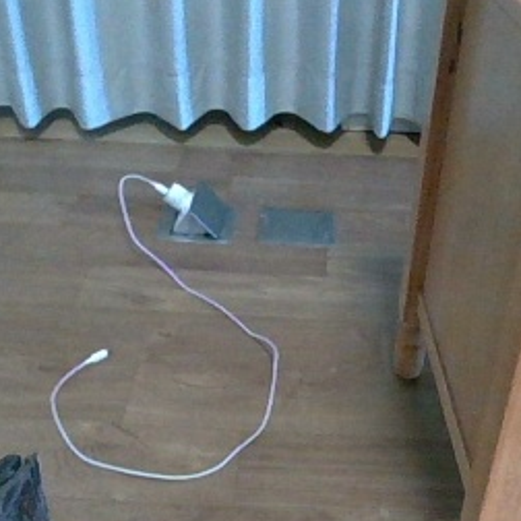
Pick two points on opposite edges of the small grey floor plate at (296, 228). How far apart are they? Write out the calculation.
True span ≈ 12.0 cm
Edge pixels: (259, 225), (334, 229)
Span in pixels = sqrt((334 - 259)^2 + (229 - 225)^2) = 75 px
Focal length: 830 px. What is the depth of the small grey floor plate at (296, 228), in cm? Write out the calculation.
Depth = focal length * true span / span in pixels = 830 * 12.0 / 75 = 132.8 cm
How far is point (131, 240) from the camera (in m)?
1.271
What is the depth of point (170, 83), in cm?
155.0
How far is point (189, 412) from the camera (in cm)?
94.3
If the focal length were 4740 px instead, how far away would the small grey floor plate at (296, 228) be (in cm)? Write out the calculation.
Depth = focal length * true span / span in pixels = 4740 * 12.0 / 75 = 758.4 cm
